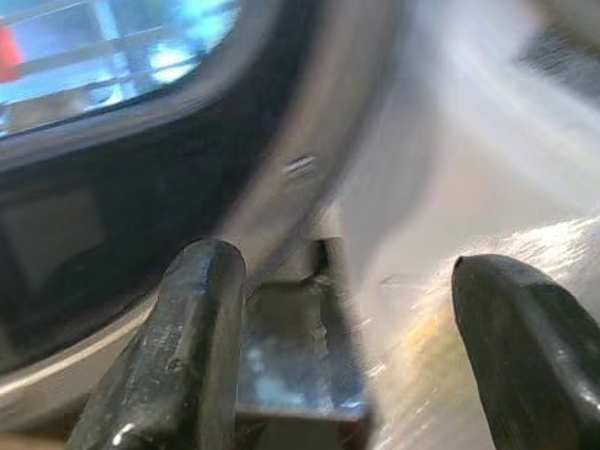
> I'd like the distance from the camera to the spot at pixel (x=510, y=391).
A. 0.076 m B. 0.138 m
A
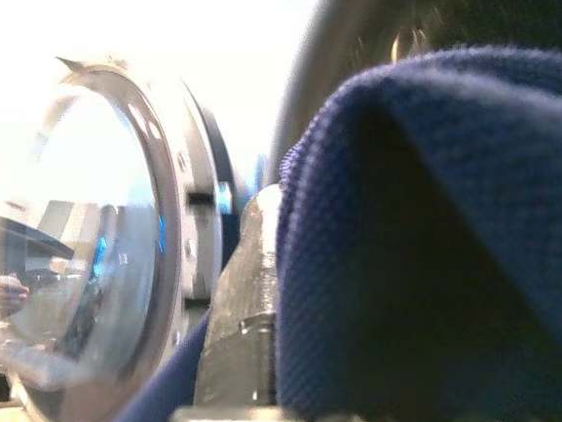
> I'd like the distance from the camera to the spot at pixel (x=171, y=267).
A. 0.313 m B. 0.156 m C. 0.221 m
A
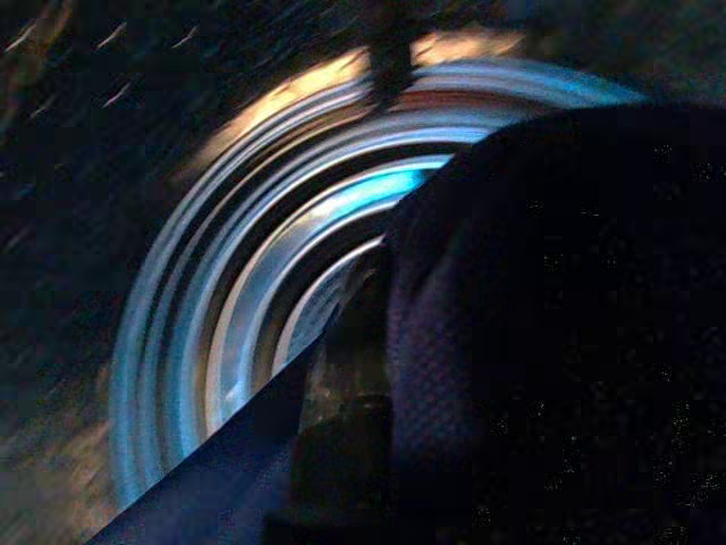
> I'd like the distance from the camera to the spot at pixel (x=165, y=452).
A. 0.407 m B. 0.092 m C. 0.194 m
A
